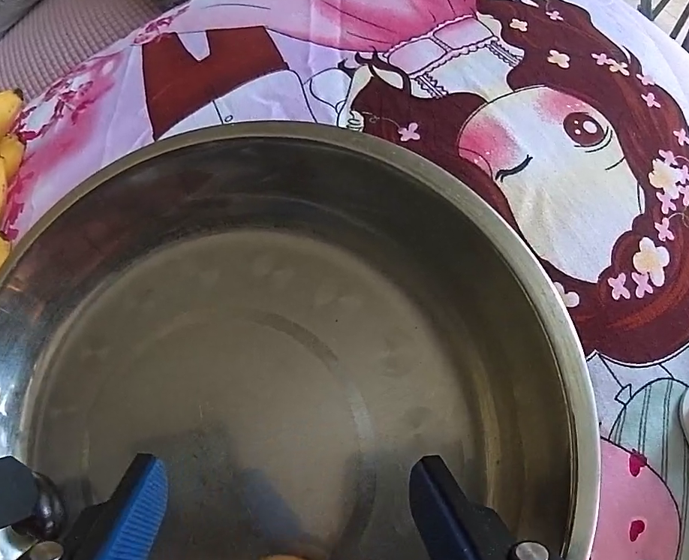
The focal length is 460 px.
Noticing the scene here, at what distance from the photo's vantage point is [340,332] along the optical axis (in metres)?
0.155

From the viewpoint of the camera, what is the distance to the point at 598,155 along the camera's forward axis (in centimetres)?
16.3

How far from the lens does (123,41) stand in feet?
0.946

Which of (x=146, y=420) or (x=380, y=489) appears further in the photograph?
(x=146, y=420)

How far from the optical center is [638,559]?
10.4 centimetres

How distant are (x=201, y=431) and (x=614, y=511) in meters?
0.142

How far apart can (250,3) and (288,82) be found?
0.104m

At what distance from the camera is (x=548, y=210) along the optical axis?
6.17 inches

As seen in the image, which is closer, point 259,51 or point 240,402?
point 240,402

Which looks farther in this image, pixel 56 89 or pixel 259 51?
pixel 56 89

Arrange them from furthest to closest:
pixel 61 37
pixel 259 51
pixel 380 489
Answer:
pixel 61 37 → pixel 259 51 → pixel 380 489

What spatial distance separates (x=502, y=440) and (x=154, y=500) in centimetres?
9.7

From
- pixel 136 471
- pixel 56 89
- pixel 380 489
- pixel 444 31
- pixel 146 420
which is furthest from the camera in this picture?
pixel 56 89

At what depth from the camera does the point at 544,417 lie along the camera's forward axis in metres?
0.111

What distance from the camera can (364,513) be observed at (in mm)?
129

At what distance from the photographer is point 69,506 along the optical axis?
0.459 ft

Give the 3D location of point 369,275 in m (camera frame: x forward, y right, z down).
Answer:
(0.159, 0.009, -0.001)

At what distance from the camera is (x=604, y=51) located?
0.190 metres

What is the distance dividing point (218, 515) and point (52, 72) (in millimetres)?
379

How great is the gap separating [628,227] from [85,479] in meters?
0.228

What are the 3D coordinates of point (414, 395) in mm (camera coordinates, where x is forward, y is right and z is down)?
(142, 23, 36)

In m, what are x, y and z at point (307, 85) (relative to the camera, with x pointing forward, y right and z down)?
(0.213, -0.016, -0.097)

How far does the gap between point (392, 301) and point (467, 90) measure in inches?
4.19
